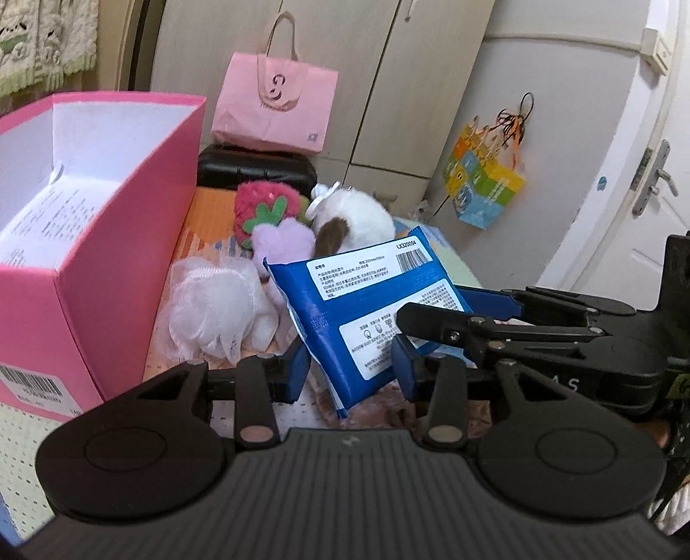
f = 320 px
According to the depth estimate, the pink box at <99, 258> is 9.0 cm from the camera.
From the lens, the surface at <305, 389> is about 18.4 cm away.
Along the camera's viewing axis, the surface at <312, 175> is 87.2 cm out.
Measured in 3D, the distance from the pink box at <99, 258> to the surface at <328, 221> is 18.1 cm.
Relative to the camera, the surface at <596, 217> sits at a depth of 59.0 cm.
